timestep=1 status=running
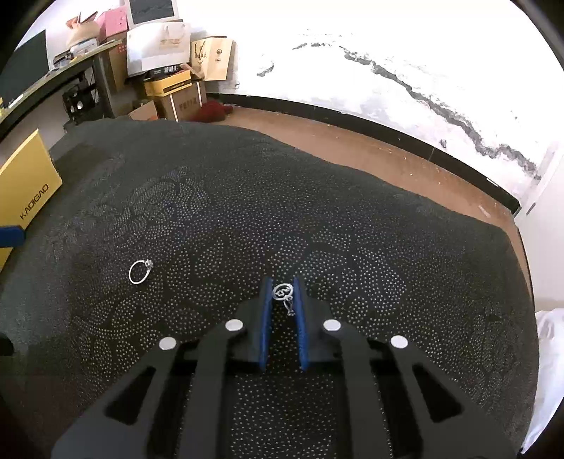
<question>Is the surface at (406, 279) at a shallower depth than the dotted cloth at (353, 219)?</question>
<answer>Yes</answer>
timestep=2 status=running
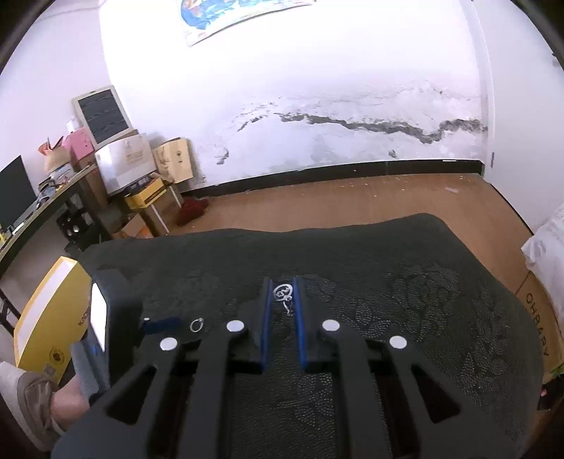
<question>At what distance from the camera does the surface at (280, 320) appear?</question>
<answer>Approximately 23.2 centimeters.</answer>
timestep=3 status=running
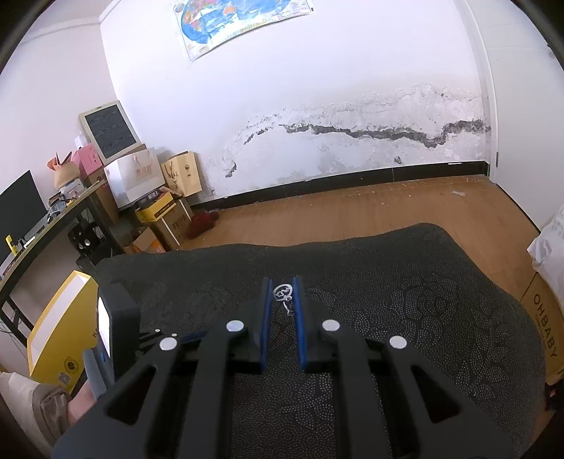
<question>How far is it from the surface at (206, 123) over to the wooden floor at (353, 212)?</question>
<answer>Straight line: 121.3 centimeters.</answer>
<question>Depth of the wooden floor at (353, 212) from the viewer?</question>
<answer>Close to 119.9 centimeters.</answer>
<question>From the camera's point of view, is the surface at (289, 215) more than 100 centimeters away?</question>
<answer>Yes</answer>
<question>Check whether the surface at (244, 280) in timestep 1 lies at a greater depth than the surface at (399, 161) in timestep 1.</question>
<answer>No</answer>
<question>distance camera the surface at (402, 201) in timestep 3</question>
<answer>About 113.0 centimeters from the camera.</answer>
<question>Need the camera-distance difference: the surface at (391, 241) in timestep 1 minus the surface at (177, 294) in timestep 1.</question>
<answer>About 2.9 centimeters further away.</answer>
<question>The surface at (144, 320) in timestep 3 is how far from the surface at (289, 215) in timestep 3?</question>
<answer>That's roughly 114.5 centimeters.</answer>
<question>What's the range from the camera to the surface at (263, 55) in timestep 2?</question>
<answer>I'd say 101.5 centimeters.</answer>
